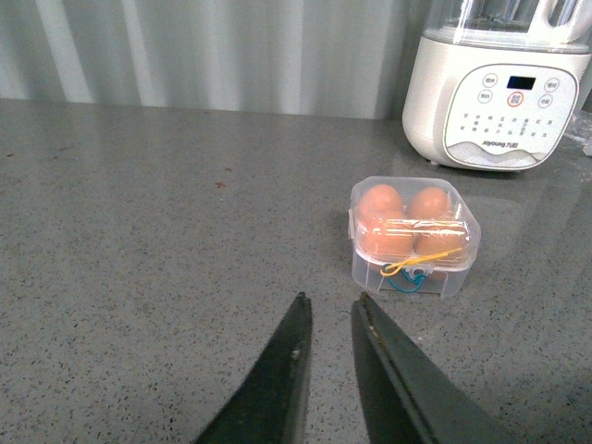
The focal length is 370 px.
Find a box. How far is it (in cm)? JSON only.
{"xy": [413, 228], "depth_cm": 28.8}
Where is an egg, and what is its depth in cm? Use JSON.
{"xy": [430, 203], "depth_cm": 33.1}
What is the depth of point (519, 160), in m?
0.492
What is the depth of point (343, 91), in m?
0.721
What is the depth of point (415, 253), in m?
0.288
